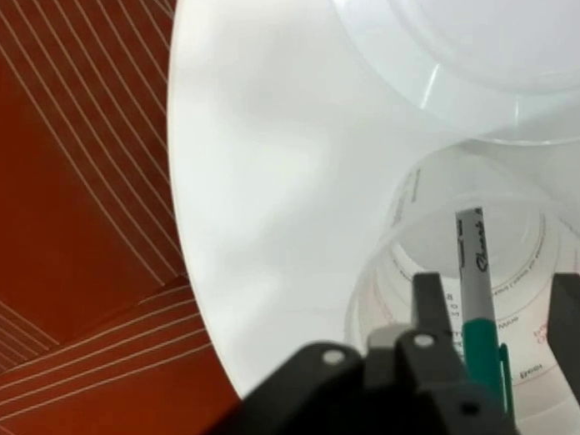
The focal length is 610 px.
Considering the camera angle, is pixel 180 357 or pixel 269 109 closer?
pixel 269 109

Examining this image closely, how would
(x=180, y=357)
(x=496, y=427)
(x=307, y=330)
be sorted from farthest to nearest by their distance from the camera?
(x=180, y=357) → (x=307, y=330) → (x=496, y=427)

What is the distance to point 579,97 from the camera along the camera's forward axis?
255 mm

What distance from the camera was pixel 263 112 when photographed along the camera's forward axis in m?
0.291

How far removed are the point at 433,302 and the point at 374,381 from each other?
1.30 inches

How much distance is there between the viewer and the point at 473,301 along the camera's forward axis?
22.9cm

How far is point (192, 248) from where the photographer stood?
32.0cm

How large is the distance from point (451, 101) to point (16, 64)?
49.0 centimetres

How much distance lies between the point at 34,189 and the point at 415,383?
627mm

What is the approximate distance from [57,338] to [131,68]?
0.313 metres

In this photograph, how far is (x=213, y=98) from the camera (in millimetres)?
293

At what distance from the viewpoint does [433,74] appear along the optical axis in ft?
0.869

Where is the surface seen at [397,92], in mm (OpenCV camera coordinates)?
(48, -56, 270)

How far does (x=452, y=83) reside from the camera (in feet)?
0.868

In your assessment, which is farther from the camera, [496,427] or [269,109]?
[269,109]

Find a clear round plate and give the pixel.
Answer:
(545, 111)

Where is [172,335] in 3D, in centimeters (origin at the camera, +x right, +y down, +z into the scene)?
(-12.6, 13.0, 69.3)

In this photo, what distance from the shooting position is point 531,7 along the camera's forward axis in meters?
0.248
